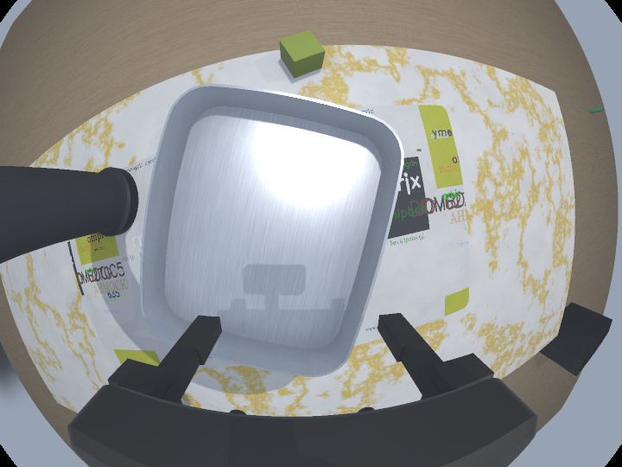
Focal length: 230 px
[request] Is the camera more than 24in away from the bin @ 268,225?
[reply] no
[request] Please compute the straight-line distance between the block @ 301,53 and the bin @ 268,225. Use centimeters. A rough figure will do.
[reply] The distance is about 19cm.
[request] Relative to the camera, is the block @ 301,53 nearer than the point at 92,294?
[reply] yes
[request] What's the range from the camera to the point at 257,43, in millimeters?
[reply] Looks like 760mm.
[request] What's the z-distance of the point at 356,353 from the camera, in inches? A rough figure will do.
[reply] The camera is 11in from the point at 356,353.
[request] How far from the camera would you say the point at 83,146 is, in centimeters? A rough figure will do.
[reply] It's 22cm away.
